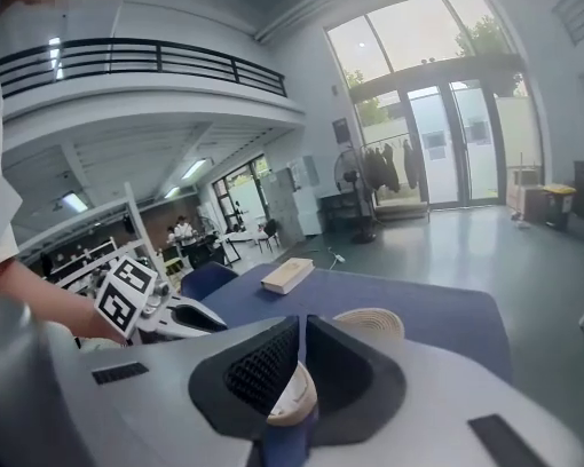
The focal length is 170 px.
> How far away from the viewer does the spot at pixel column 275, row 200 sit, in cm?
424.7 cm
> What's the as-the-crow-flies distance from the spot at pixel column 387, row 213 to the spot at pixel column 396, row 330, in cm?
338.3 cm
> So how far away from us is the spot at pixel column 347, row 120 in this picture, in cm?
291.4 cm
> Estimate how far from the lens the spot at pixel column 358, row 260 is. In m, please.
2.299 m
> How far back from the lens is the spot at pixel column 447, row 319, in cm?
34.6 cm
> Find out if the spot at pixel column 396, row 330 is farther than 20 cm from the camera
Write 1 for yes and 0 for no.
1
